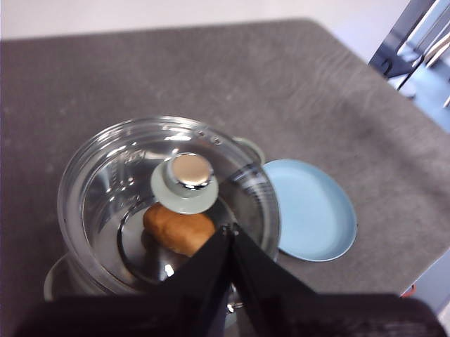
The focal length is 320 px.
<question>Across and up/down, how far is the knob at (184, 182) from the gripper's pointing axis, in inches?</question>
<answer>Left 1.8 inches, down 2.0 inches</answer>
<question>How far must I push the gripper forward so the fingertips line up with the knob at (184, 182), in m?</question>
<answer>0.172 meters</answer>
